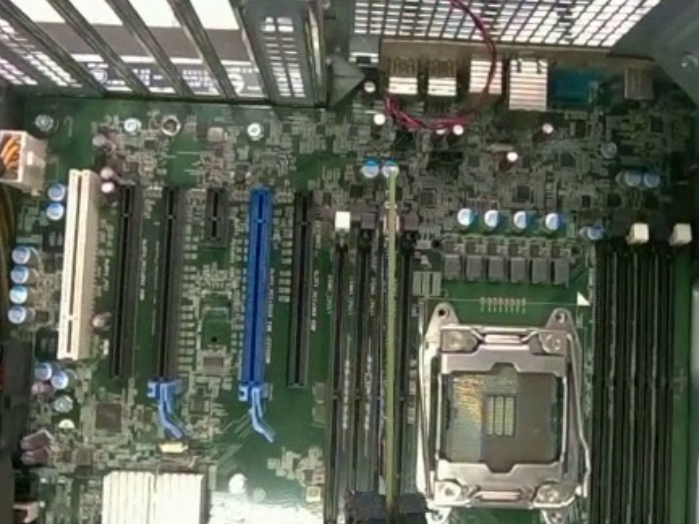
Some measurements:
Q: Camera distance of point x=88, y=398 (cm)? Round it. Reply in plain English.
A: 29 cm or so.
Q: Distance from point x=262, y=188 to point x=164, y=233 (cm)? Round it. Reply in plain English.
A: Estimated: 5 cm.
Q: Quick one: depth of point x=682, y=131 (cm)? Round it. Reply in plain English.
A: Around 31 cm.
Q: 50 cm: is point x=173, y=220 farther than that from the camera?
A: No
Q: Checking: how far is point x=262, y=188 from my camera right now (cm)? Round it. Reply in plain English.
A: That's 30 cm.
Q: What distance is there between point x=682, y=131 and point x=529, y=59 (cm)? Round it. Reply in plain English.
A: Around 9 cm, point to point.
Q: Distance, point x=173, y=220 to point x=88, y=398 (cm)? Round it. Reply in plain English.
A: They're about 9 cm apart.
